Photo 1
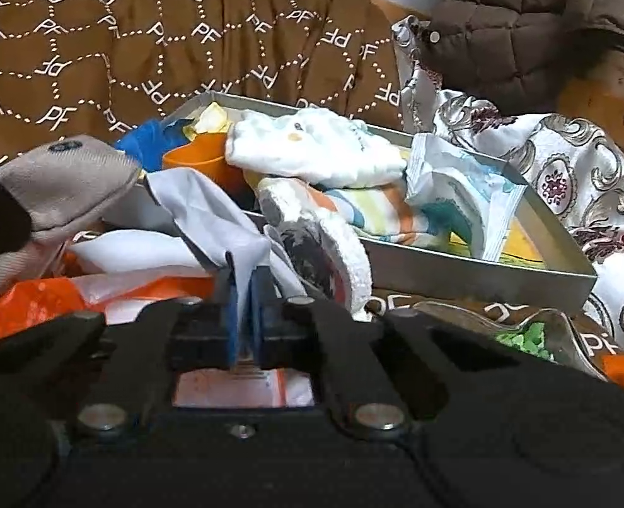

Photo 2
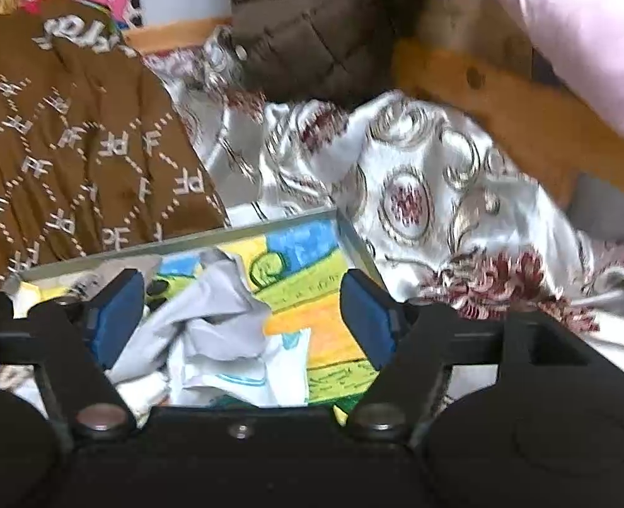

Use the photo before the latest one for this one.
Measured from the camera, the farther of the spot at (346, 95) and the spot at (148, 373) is the spot at (346, 95).
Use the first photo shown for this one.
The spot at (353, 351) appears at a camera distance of 83 mm.
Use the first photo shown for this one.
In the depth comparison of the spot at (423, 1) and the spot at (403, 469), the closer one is the spot at (403, 469).
